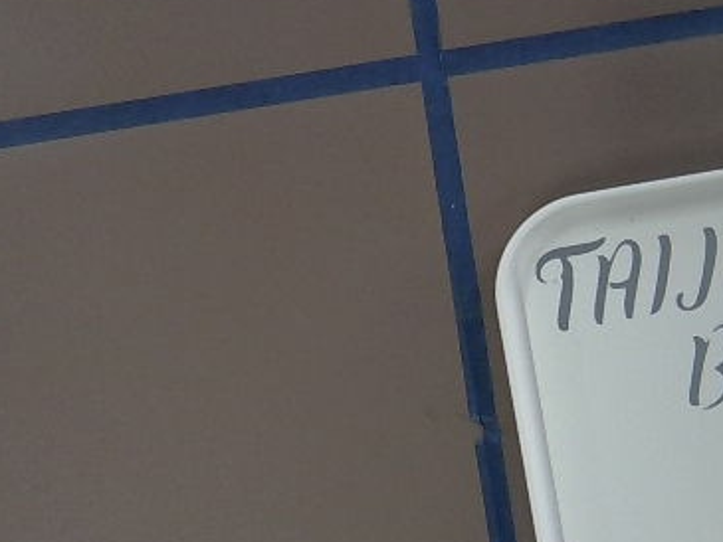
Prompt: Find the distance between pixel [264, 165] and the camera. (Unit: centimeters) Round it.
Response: 34 cm.

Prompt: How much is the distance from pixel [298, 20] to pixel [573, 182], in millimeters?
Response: 117 mm.

